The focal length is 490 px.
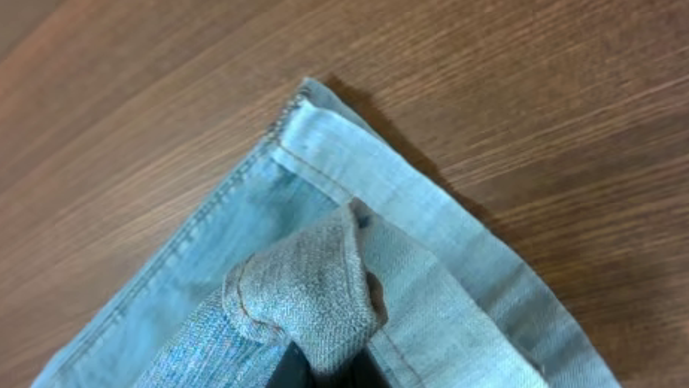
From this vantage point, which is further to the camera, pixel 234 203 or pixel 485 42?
pixel 234 203

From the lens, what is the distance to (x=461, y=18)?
0.200m

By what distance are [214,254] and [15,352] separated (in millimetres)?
212

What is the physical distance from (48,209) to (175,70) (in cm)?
14.5

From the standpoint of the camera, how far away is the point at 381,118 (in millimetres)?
216

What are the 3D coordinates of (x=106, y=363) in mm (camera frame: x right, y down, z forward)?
(-143, 102, 290)

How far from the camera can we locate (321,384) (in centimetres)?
8.4

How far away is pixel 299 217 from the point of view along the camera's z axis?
9.08 inches

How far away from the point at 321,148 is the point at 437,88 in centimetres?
5.7

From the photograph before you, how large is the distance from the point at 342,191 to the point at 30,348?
0.274m

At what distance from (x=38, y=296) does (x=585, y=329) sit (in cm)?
34.0

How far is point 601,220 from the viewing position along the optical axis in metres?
0.177

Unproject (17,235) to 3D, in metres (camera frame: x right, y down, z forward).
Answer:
(-0.239, 0.030, 0.347)

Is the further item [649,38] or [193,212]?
[193,212]

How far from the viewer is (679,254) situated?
166 millimetres

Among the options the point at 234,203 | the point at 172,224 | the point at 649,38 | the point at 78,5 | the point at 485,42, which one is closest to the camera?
the point at 649,38

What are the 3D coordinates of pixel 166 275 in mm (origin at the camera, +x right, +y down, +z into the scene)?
(-98, 45, 266)

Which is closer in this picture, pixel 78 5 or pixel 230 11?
pixel 230 11

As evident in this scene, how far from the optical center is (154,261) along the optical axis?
27.0cm

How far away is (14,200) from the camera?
34.8 cm

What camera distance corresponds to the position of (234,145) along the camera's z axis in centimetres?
25.4

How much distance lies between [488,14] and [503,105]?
38 millimetres

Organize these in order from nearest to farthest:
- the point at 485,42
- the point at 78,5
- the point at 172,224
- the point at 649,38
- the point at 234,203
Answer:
1. the point at 649,38
2. the point at 485,42
3. the point at 234,203
4. the point at 172,224
5. the point at 78,5
